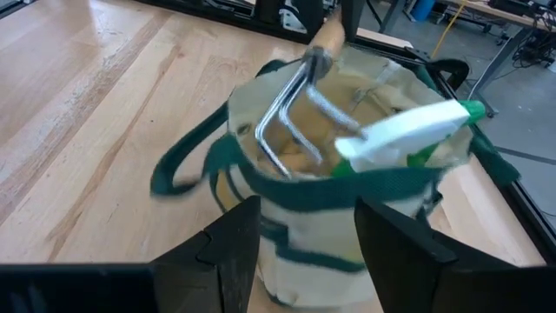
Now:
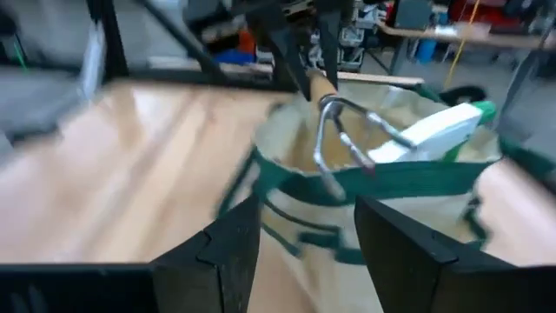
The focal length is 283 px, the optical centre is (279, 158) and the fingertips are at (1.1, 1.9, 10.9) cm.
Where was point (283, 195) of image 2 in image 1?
[240, 174]
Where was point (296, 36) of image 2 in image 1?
out of view
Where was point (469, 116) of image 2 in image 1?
[455, 117]
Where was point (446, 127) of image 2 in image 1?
[430, 125]
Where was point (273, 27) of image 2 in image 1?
out of view
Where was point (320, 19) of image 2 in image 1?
out of view
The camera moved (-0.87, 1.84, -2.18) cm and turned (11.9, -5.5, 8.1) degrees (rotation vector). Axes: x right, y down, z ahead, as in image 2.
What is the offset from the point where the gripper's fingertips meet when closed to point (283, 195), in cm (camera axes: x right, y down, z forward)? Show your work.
Same point in image 1: (240, 174)
Lens distortion: small
Without the rotation = (240, 174) rotated by (-11.9, 5.5, -8.1) degrees = (273, 238)
Disparity in y = 238 - 195 = 43 px
Pixels from centre = 238 - 158 = 80 px
Depth = (focal length * move down - pixels from centre * move ahead) / disparity = (283 * 1.84 - 80 * (-2.18)) / 43 = (520.72 - (-174.4)) / 43 = 695.12 / 43 = 16.2 cm
Right of the camera = (x - centre x) * depth / focal length = (283 - 279) * 16.2 / 283 = 0.2 cm
Down from the camera = (y - centre y) * depth / focal length = (195 - 158) * 16.2 / 283 = 2.1 cm
Offset = (right, down, depth) - fingertips = (0.2, 2.1, 16.2) - (1.1, 1.9, 10.9) = (-0.9, 0.2, 5.3) cm
Between the fingers? no
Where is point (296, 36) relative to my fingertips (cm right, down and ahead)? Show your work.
Same point in image 1: out of view, so can't triangulate
Estimated depth ≈ 23.2 cm
Right of the camera = (x - centre x) * depth / focal length = (296 - 279) * 23.2 / 283 = 1.4 cm
Down from the camera = (y - centre y) * depth / focal length = (36 - 158) * 23.2 / 283 = -10.0 cm
Offset = (right, down, depth) - fingertips = (1.4, -10.0, 23.2) - (1.1, 1.9, 10.9) = (0.3, -11.9, 12.3) cm
Between the fingers? no
